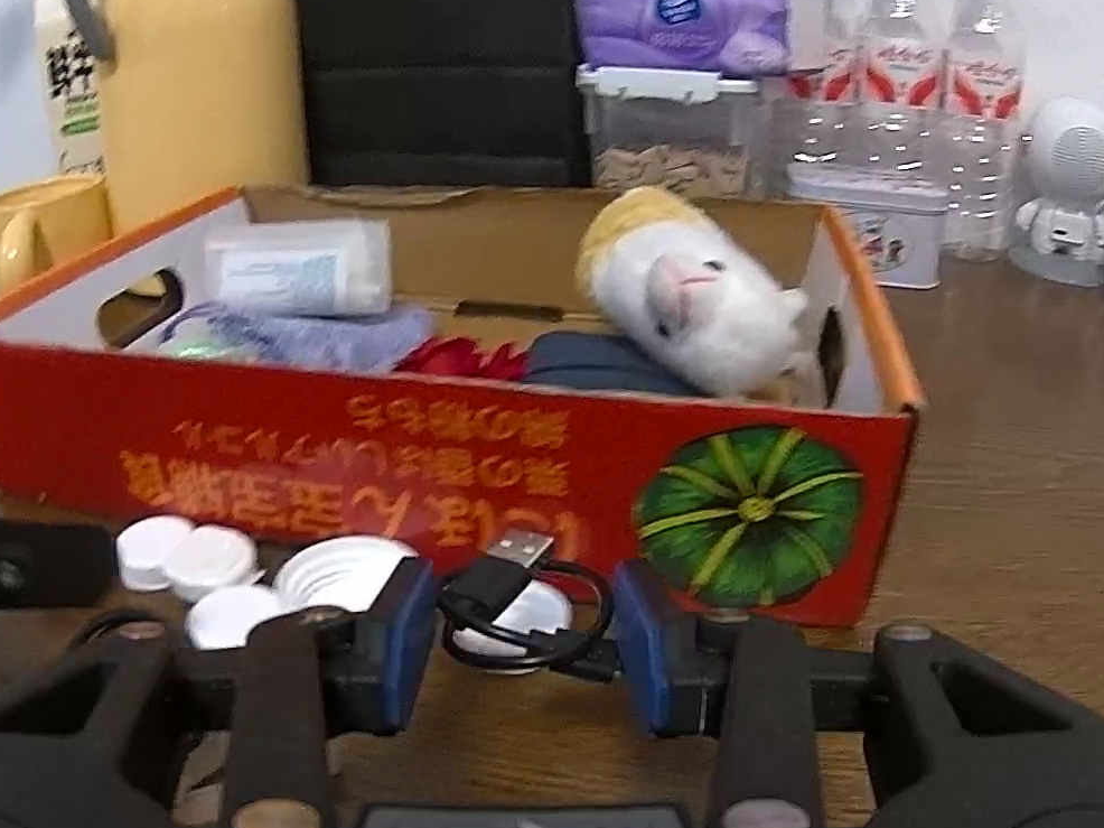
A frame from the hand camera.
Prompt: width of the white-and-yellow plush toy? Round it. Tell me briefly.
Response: Probably around 5 cm.

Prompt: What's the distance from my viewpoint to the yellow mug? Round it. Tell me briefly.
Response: I'd say 44 cm.

